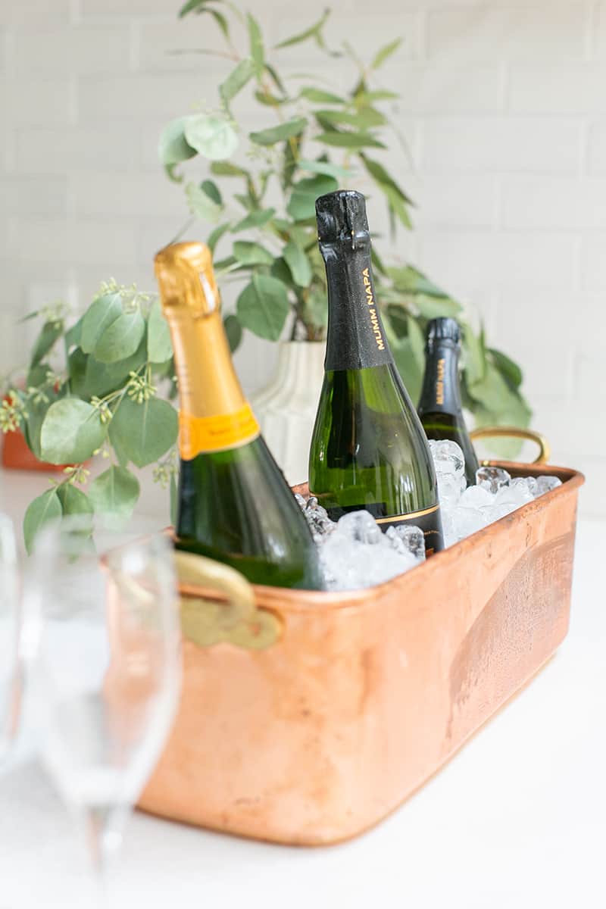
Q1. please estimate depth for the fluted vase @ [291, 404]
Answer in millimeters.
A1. About 1360 millimeters.

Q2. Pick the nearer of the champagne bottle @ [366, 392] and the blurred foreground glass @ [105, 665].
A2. The blurred foreground glass.

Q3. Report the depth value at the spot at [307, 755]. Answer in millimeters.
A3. About 694 millimeters.

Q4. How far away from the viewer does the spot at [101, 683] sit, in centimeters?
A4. About 63 centimeters.

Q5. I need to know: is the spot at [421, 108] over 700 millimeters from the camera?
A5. Yes.

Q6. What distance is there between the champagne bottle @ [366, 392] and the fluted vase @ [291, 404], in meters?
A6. About 0.42 meters.

